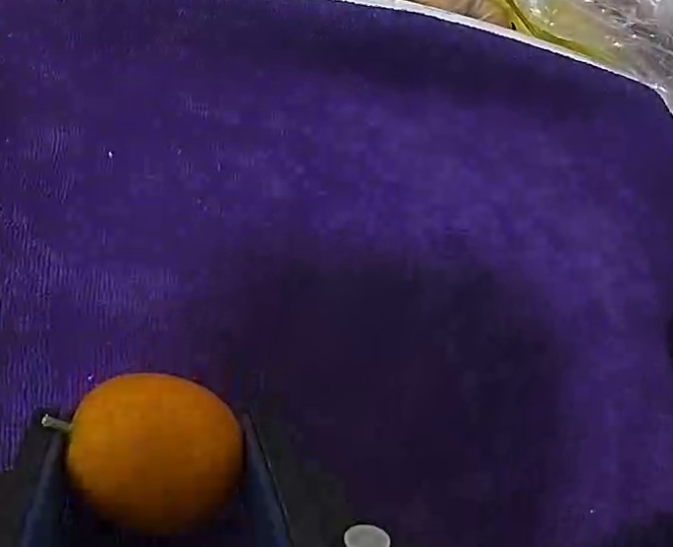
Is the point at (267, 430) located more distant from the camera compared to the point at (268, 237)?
no

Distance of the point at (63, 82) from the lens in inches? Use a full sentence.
Along the camera's viewing axis, the point at (63, 82) is 6.5 inches out.

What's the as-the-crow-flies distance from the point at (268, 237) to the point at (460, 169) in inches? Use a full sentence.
A straight line from the point at (268, 237) to the point at (460, 169) would be 3.5 inches long.

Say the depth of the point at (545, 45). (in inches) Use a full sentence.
The point at (545, 45) appears at a camera distance of 10.2 inches.

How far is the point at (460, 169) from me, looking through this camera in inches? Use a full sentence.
The point at (460, 169) has a depth from the camera of 8.7 inches.

